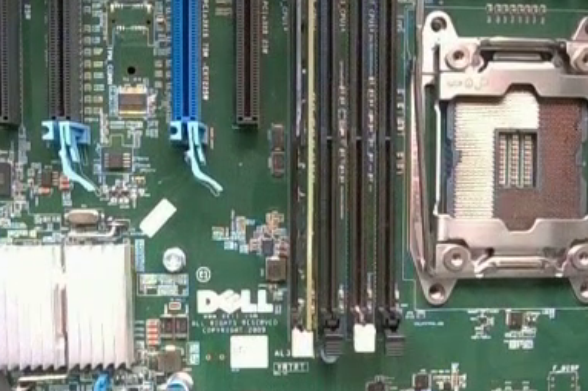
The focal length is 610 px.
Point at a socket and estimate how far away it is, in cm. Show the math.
Position in the image: (515, 154)
Opposite edges: (513, 41), (516, 277)
Apparent span = √((516 - 513)² + (277 - 41)²) = 236 px
Actual span ≈ 8.3 cm
Distance = focal length · actual span / apparent span = 610 · 8.3 / 236 = 21.5 cm
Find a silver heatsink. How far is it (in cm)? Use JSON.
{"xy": [63, 307], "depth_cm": 20.2}
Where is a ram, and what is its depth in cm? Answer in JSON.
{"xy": [310, 124], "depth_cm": 20.7}
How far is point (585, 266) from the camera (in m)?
0.21
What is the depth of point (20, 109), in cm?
20.4
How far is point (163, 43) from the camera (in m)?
0.21
